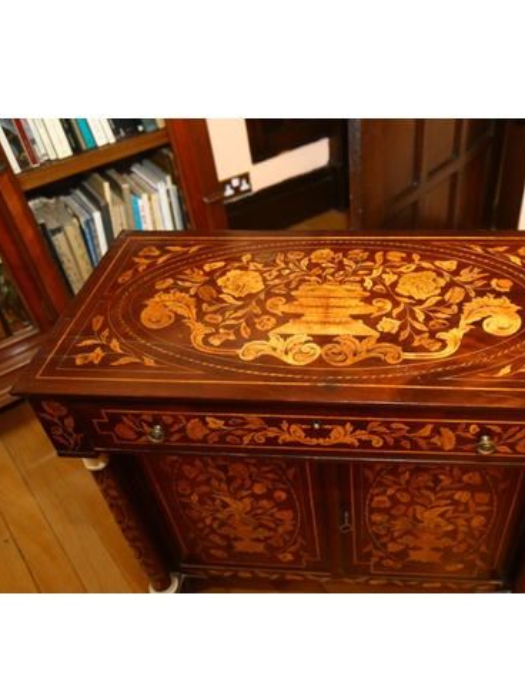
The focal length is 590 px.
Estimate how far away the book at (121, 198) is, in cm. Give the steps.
Endpoints: (113, 169), (123, 229)
True span ≈ 21.0 cm
Span in pixels = √((123 − 113)² + (229 − 169)²) = 61 px
Depth = focal length × true span ÷ span in pixels = 590 × 21.0 ÷ 61 = 203.1 cm
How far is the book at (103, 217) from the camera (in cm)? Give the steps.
Endpoints: (83, 181), (114, 239)
True span ≈ 22.2 cm
Span in pixels = √((114 − 83)² + (239 − 181)²) = 66 px
Depth = focal length × true span ÷ span in pixels = 590 × 22.2 ÷ 66 = 198.5 cm
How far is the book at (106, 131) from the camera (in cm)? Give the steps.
Endpoints: (102, 118), (111, 143)
True span ≈ 8.5 cm
Span in pixels = √((111 − 102)² + (143 − 118)²) = 27 px
Depth = focal length × true span ÷ span in pixels = 590 × 8.5 ÷ 27 = 185.7 cm
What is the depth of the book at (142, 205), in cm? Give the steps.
Endpoints: (133, 174), (146, 230)
True span ≈ 19.9 cm
Span in pixels = √((146 − 133)² + (230 − 174)²) = 57 px
Depth = focal length × true span ÷ span in pixels = 590 × 19.9 ÷ 57 = 206.0 cm
